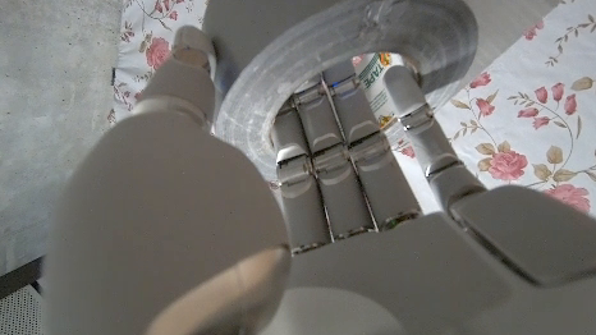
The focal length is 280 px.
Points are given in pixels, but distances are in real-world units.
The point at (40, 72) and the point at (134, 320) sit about 42 in from each other.
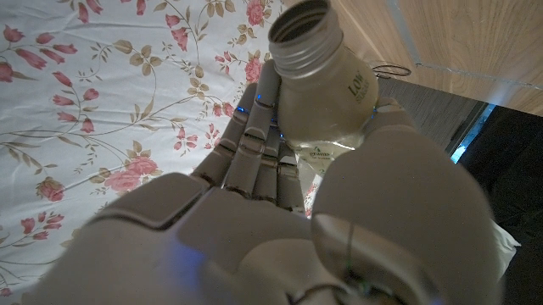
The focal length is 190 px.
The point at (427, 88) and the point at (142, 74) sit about 70 in from each other.
